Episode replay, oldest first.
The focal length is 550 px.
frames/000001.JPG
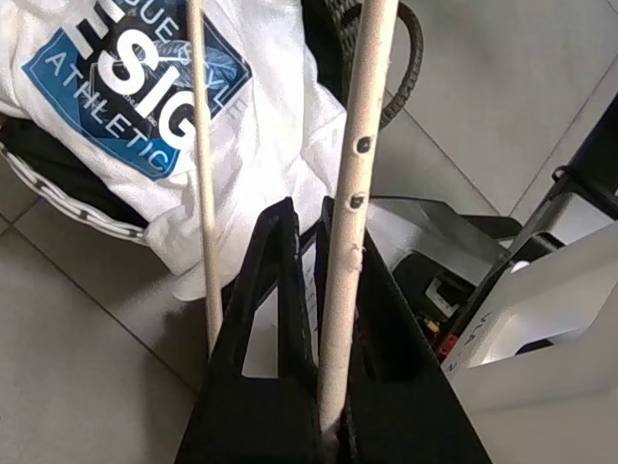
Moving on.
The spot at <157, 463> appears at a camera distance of 759 millimetres.
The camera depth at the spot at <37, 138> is 423 millimetres.
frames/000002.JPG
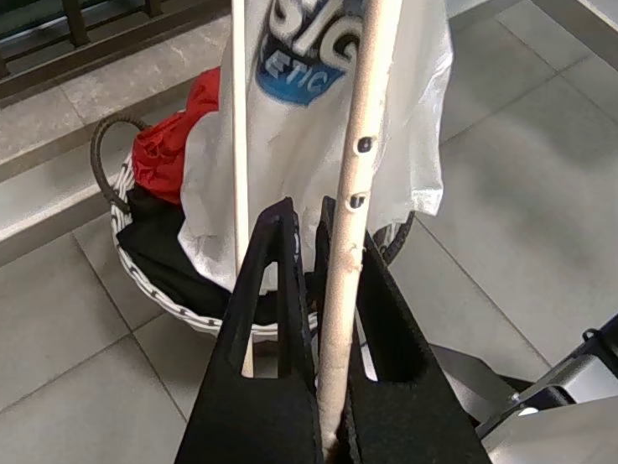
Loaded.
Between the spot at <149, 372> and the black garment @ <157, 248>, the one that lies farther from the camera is the spot at <149, 372>.
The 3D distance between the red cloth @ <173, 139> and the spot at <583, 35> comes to 1198 millimetres.
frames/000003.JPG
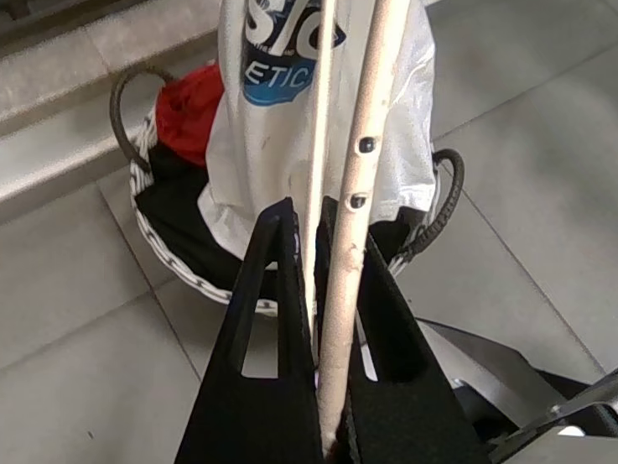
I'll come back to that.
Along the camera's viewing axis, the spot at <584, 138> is 1152 millimetres out.
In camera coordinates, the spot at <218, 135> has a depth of 576 millimetres.
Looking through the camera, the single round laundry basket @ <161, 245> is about 628 millimetres away.
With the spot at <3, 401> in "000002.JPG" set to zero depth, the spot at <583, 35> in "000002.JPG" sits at 593 millimetres.
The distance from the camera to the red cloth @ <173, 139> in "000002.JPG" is 724 millimetres.
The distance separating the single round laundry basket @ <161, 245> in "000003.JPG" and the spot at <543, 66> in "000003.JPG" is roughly 944 millimetres.
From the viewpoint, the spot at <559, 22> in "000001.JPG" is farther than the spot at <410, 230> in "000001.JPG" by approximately 521 millimetres.
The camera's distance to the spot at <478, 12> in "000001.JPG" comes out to 1099 millimetres.
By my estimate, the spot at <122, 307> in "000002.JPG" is 964 millimetres from the camera.
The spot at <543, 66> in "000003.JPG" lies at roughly 1195 millimetres from the camera.
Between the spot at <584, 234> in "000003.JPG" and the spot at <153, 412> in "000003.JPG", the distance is 851 millimetres.
